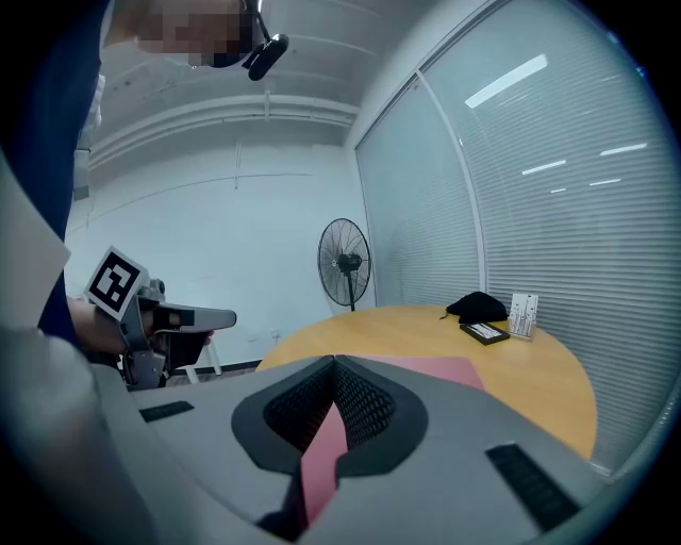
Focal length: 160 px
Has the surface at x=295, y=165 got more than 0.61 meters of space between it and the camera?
Yes.

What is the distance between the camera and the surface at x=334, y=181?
1.62 meters.

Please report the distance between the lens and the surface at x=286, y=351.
0.51 meters.

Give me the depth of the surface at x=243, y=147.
1.30 meters.

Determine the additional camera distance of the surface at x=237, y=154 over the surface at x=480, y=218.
0.68 meters.

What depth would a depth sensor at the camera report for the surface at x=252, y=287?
1.43 meters.

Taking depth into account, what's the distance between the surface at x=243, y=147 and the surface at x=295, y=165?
0.63 meters.

